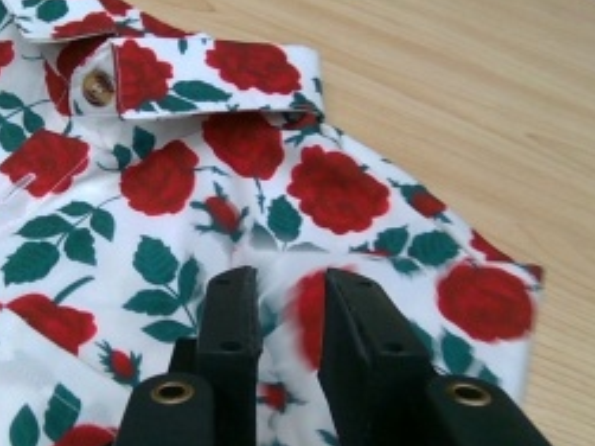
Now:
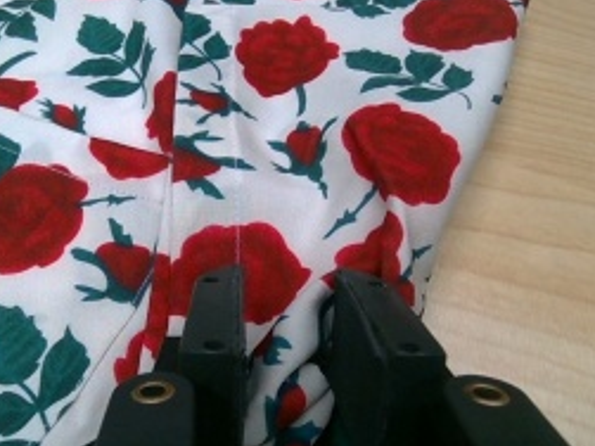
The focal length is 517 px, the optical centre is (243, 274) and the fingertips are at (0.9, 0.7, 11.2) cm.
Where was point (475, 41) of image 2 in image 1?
[500, 333]
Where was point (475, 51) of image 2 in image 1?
[501, 348]
